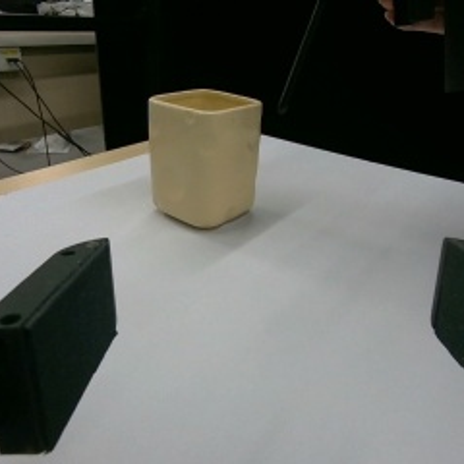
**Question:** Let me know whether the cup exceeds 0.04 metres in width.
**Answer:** yes

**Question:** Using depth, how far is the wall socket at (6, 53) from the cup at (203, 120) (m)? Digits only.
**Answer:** 1.397

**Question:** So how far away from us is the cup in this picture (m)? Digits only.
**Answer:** 0.338

